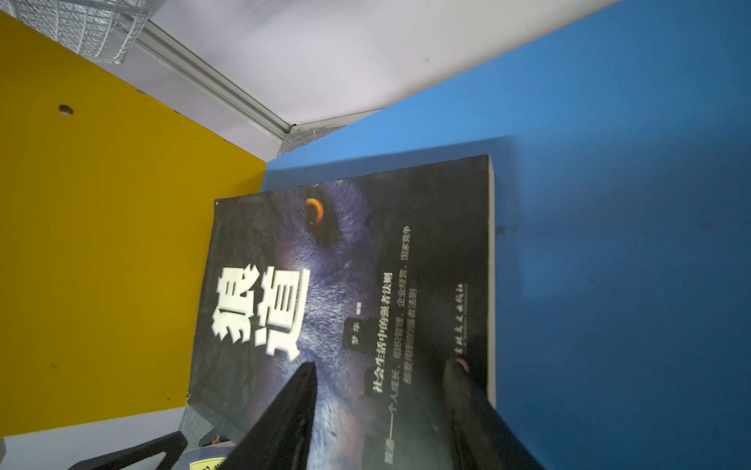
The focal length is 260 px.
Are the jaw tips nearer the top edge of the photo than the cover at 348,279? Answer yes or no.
No
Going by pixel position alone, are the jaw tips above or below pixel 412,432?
Above
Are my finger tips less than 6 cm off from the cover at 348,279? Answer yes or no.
Yes
